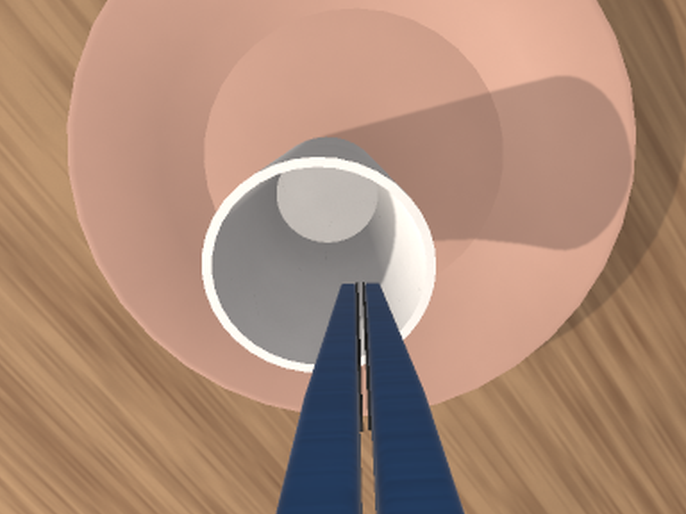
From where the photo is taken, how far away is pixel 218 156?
25.2cm

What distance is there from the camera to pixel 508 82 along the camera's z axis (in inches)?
9.30

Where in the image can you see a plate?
(379, 65)

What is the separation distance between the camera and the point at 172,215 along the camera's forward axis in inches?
10.12

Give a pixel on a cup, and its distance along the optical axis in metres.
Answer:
[313,250], 0.256 metres

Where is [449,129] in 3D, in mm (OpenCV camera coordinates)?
(46, -56, 247)

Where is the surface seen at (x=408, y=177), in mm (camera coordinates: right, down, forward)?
(29, -36, 256)

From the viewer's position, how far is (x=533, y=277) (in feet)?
0.860

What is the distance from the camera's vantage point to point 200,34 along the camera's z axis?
8.92 inches

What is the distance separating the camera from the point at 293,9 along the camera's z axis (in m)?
0.227

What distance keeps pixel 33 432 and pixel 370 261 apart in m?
0.203

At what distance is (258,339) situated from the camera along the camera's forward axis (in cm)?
19.5

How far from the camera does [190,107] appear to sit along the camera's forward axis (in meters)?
0.241
